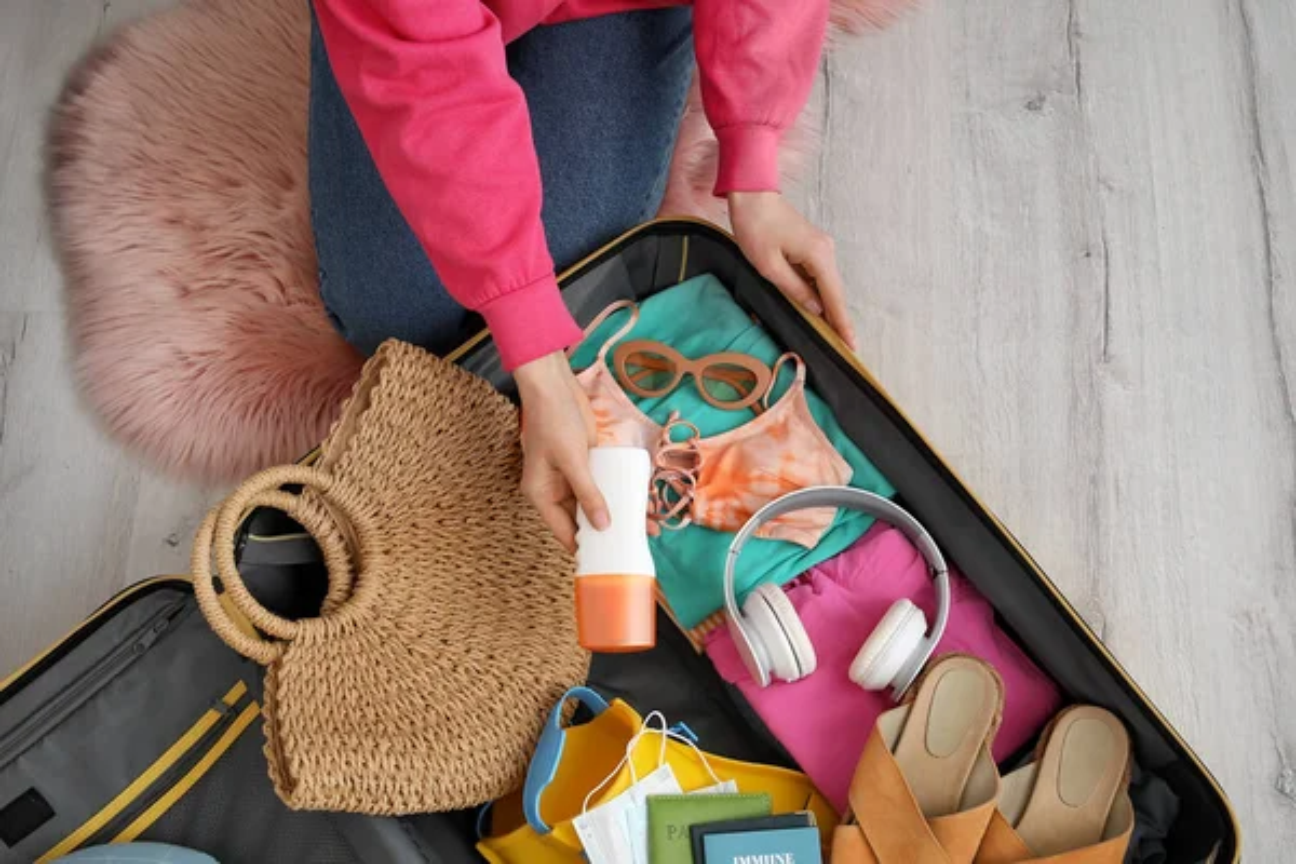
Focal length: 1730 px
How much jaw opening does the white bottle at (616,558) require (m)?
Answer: 0.06
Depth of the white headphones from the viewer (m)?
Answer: 1.48
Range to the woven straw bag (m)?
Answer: 1.43
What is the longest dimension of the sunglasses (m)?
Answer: 0.15
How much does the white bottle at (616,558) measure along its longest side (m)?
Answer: 0.16
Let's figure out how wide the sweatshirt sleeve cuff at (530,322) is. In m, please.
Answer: 0.07
